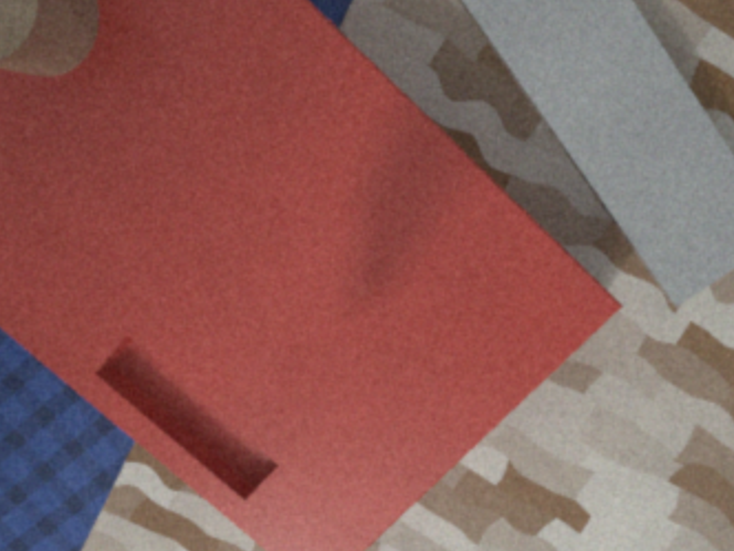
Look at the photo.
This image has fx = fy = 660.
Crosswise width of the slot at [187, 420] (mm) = 13
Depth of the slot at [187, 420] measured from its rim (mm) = 7
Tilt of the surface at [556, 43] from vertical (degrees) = 90
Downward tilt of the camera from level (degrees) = 76
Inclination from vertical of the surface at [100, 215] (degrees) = 90
